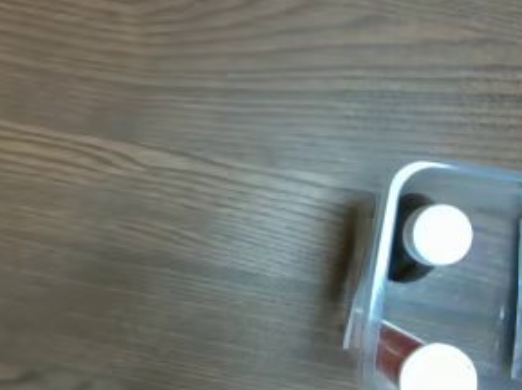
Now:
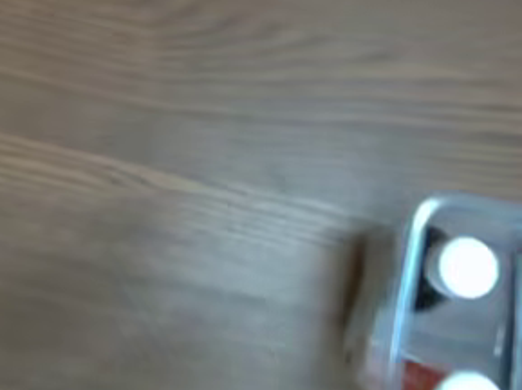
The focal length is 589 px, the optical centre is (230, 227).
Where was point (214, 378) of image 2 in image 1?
[207, 352]
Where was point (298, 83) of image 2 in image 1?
[286, 53]
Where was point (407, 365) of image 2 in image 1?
[384, 337]
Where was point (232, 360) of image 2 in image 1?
[225, 334]
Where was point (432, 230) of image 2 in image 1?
[414, 198]
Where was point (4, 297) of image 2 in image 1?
[1, 277]
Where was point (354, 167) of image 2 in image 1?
[346, 136]
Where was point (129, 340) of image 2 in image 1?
[122, 316]
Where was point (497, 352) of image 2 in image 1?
[500, 322]
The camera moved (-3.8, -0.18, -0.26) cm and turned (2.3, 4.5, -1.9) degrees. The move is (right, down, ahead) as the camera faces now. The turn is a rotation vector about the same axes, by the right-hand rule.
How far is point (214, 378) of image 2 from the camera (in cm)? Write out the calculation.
Same point in image 1: (207, 352)
Lens distortion: small
With the camera's turn undone = (207, 352) rotated by (-2.3, -4.5, 1.9) degrees = (155, 376)
Shift in x = 155 − 214 = -59 px
Pixels from centre = 155 − 230 = -75 px
Depth = (focal length × move right − pixels from centre × move ahead) / shift = (589 × (-3.8) − (-75) × (-0.26)) / (-59) = (-2238.2 − 19.5) / (-59) = -2257.7 / (-59) = 38.3 cm
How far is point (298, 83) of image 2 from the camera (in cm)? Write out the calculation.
Same point in image 1: (286, 53)
Lens distortion: small
With the camera's turn undone = (286, 53) rotated by (-2.3, -4.5, 1.9) degrees = (244, 80)
Shift in x = 244 − 298 = -54 px
Pixels from centre = 244 − 230 = 14 px
Depth = (focal length × move right − pixels from centre × move ahead) / shift = (589 × (-3.8) − 14 × (-0.26)) / (-54) = (-2238.2 − (-3.64)) / (-54) = -2234.56 / (-54) = 41.4 cm
